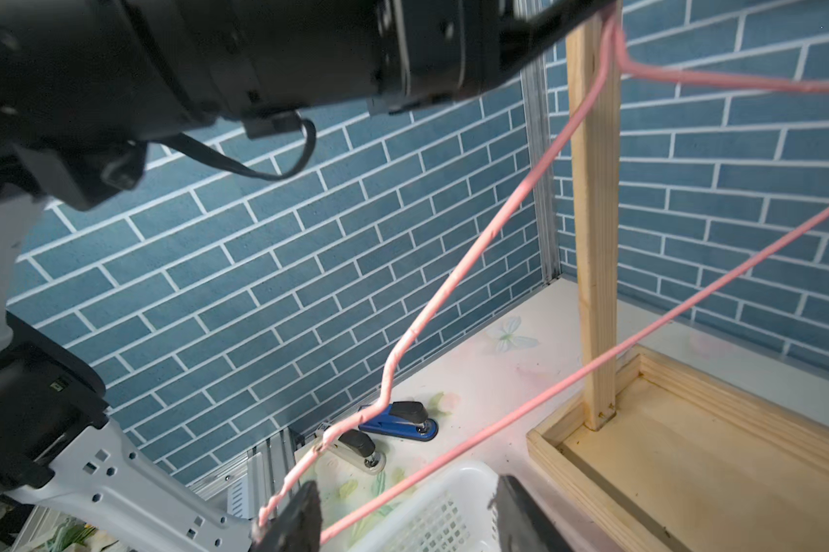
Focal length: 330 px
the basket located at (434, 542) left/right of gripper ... right
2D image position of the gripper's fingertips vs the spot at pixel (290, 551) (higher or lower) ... higher
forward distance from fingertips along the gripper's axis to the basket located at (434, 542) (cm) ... 17
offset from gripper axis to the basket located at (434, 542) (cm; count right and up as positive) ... [4, -33]
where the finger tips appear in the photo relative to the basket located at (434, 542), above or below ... above
